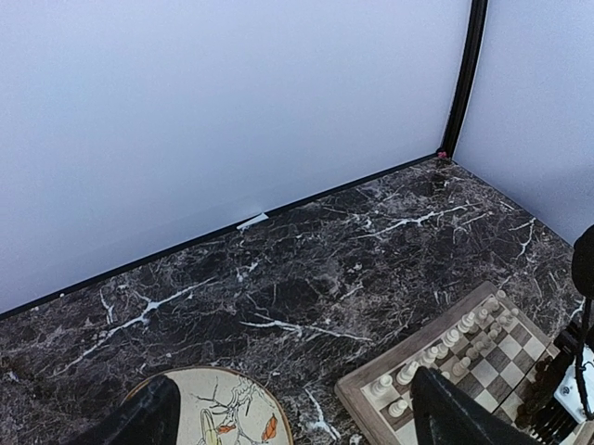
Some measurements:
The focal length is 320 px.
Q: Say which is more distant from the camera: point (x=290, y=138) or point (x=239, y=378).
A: point (x=290, y=138)
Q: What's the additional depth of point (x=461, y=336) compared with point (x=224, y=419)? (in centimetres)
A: 5.2
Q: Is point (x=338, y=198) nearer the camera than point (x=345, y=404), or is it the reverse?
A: point (x=345, y=404)
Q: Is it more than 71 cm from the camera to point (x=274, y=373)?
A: no
